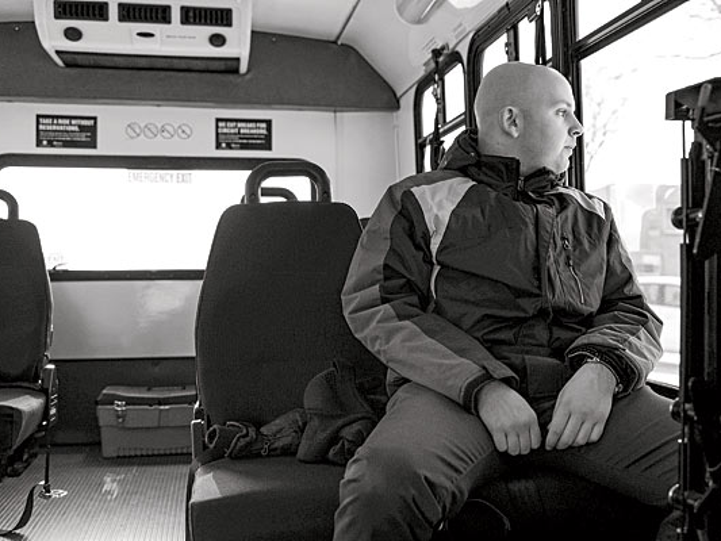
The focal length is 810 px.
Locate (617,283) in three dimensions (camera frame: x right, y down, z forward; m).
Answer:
(0.66, 0.03, 2.06)

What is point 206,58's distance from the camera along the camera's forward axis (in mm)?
5100

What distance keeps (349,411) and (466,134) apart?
81 cm

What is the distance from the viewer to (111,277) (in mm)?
5259

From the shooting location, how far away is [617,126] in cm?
283

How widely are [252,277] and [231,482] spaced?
681 mm

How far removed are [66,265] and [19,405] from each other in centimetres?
191

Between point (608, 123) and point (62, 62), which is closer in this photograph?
point (608, 123)

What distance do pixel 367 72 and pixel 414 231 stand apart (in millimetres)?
3709

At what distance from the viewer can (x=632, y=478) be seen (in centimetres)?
167

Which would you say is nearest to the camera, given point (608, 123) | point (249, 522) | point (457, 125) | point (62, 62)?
point (249, 522)

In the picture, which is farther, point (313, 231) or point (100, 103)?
point (100, 103)

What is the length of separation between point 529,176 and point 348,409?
77cm

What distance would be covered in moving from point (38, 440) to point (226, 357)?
81.1 inches

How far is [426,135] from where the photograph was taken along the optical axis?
4.94m

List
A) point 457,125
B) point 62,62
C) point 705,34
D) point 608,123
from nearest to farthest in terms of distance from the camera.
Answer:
point 705,34, point 608,123, point 457,125, point 62,62

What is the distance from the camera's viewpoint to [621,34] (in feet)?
8.81

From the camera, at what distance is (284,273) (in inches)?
93.8

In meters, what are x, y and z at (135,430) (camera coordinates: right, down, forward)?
(-1.31, 0.94, 4.78)

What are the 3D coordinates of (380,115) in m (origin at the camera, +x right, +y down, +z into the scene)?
(0.14, -1.07, 5.60)

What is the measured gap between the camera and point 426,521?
1515mm

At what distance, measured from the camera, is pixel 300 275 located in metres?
2.39

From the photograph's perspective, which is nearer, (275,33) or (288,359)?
(288,359)
